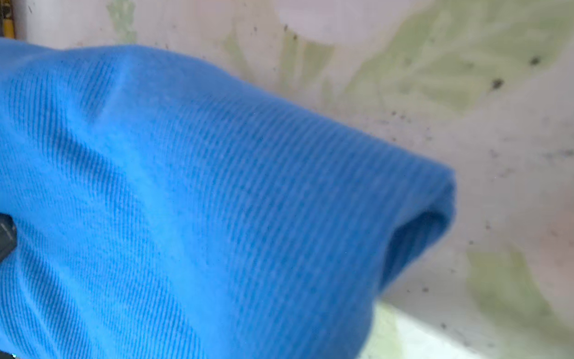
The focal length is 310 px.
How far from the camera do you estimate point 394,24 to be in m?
0.096

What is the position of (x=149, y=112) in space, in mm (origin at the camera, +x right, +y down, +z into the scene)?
(-41, -19, 88)

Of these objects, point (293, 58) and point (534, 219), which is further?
point (293, 58)

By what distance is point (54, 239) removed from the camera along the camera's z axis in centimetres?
11.9

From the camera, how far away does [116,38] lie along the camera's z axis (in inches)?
5.96

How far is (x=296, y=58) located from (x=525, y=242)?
0.268ft

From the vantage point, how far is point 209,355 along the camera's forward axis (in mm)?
75

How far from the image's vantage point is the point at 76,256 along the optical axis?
11.7 cm

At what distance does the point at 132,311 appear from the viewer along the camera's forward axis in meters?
0.109

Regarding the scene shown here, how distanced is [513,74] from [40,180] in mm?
155

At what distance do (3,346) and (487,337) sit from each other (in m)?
0.207

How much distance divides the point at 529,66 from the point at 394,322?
0.077m

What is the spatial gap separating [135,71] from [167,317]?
80mm

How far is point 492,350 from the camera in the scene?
98 millimetres

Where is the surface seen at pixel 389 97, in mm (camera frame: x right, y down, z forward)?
(29, -22, 99)

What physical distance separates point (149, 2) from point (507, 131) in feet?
0.463

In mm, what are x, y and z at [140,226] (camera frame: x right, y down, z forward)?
(-52, 16, 102)

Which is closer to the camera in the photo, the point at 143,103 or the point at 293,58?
the point at 143,103

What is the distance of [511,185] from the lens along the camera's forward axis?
90mm

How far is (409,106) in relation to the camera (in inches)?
3.83
